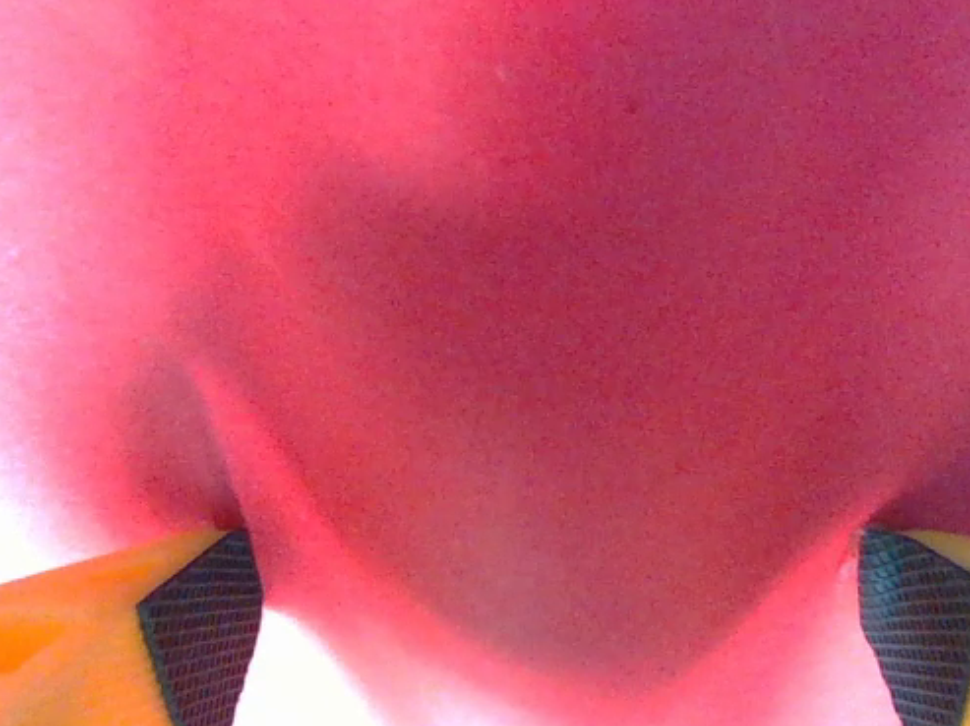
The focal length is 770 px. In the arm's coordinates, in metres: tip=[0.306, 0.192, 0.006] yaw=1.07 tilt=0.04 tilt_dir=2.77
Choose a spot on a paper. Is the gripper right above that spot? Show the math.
Paper: pixel (569, 193)
Going straight down, the gripper lands at: (563, 565)
Error right in the picture ≈ 0.001 m
Error up in the picture ≈ 0.048 m
Picture right, in the arm's axes = (cos(yaw), sin(yaw)) = (cos(1.07), sin(1.07)) = (0.480, 0.877)
Picture up, in the arm's axes = (-sin(yaw), cos(yaw)) = (-0.877, 0.480)
Move = error right × picture right + error up × picture up = 0.001 × (0.480, 0.877) + 0.048 × (-0.877, 0.480) = (-0.042, 0.024) m
New position = tip + move = (0.306, 0.192) + (-0.042, 0.024) = (0.264, 0.216) m
Length of the move = √((-0.042)² + 0.024²) = 0.048 m
Lined up (within 0.02 m)? 0.048 ≥ 0.02, so no
